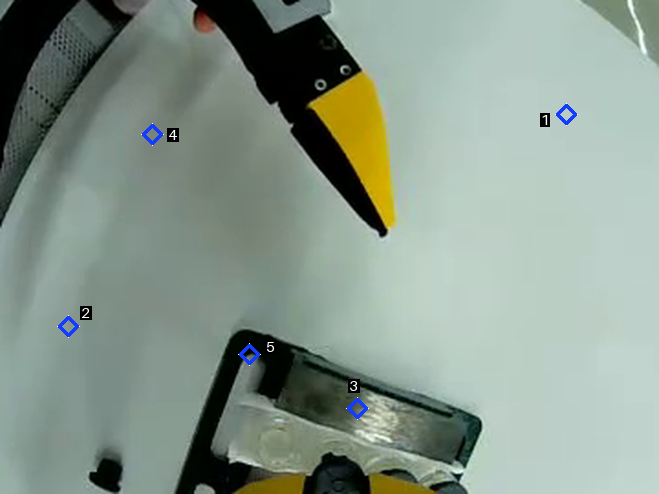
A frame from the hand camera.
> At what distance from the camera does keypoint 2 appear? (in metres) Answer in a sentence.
In camera coordinates, keypoint 2 has a depth of 0.171m.
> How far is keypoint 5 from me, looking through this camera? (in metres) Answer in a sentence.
The image puts keypoint 5 at a depth of 0.175m.
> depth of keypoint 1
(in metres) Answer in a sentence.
The depth of keypoint 1 is 0.229m.
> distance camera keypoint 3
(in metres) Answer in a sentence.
Seen from the camera, keypoint 3 lies at a depth of 0.138m.
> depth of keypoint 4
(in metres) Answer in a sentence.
The distance from the camera to keypoint 4 is 0.196m.
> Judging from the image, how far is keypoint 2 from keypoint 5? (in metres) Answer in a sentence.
Measured in 3D, the distance from keypoint 2 to keypoint 5 is 0.104m.
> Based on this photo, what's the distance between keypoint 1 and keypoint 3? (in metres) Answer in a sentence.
Keypoint 3 lies at a distance from keypoint 1 of about 0.244m.
